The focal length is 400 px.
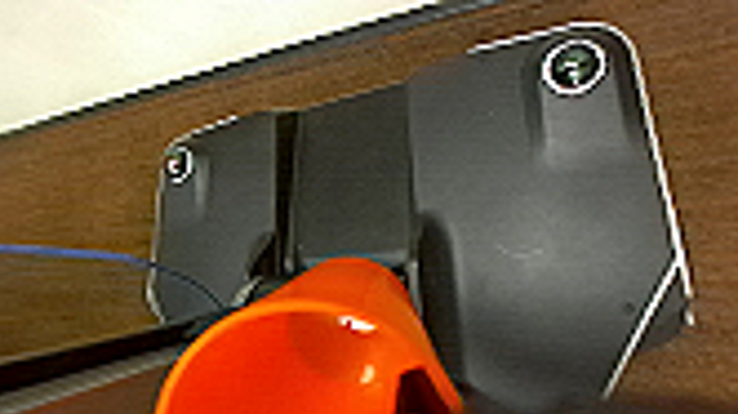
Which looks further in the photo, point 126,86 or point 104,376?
point 126,86

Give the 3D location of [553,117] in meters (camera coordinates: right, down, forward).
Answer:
(0.187, -0.090, 0.408)

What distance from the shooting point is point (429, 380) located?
108 millimetres

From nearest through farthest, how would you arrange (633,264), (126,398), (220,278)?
(126,398)
(633,264)
(220,278)

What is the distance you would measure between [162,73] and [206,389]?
0.963 m

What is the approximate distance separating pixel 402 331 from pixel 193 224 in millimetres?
546

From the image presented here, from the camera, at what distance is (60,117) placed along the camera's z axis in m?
1.096

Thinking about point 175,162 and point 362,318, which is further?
point 175,162

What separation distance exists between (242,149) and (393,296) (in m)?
0.484

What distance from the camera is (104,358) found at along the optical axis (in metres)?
0.241

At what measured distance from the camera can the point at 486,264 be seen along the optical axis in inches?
15.91

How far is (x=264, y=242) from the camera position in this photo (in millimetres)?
522

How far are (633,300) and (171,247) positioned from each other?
587 millimetres

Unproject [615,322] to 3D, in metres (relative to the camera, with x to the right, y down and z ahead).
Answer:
(0.216, 0.102, 0.351)

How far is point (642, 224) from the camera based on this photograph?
14.17 inches

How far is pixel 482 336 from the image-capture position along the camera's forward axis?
0.390 metres

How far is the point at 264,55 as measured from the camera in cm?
85.5

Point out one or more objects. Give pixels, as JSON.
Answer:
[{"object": "orange bowl", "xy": [308, 345]}]
